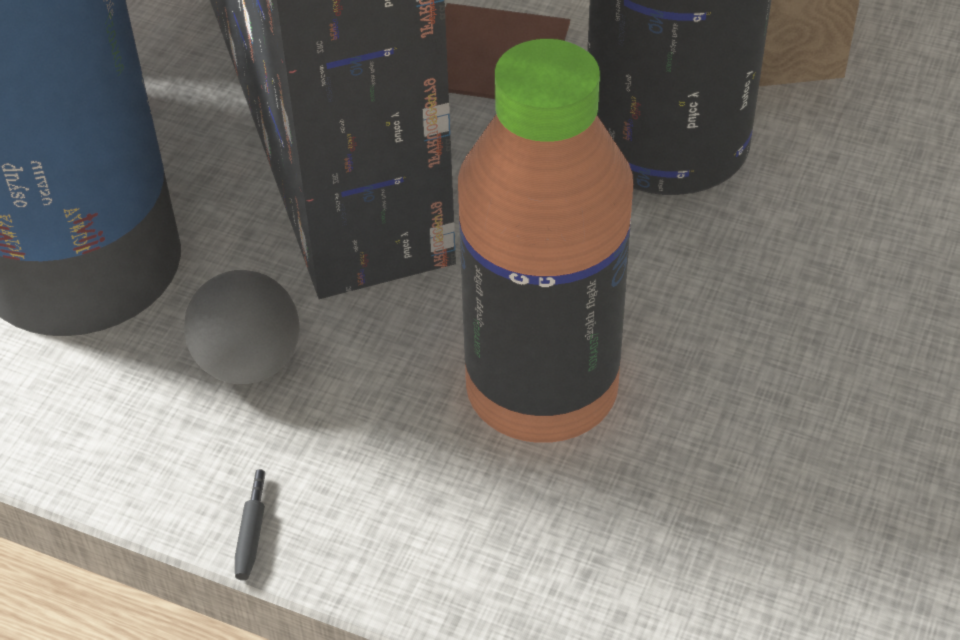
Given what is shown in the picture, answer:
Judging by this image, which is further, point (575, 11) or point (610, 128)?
point (575, 11)

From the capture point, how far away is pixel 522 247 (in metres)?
0.486

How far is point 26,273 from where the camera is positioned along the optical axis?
22.38 inches

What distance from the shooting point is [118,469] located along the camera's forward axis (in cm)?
55.4

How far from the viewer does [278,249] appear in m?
0.620

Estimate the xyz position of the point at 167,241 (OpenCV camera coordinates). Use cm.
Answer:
(-11.5, -2.9, 59.9)

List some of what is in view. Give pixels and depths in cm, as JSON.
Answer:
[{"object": "bottle", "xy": [544, 249], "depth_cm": 48.5}]

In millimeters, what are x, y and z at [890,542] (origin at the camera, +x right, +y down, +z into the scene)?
(133, 72, 529)

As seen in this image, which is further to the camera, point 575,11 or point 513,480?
point 575,11

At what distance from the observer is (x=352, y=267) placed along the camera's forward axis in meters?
0.595

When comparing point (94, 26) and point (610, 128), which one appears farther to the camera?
point (610, 128)

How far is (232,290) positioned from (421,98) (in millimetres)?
91

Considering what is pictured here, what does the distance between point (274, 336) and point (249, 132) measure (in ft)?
0.455

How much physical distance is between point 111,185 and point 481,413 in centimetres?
14.8

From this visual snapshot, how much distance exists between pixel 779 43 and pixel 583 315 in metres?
0.204

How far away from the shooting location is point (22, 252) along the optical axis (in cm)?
56.0

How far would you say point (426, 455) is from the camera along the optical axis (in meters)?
0.555

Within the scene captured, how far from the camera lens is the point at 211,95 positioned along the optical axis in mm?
678
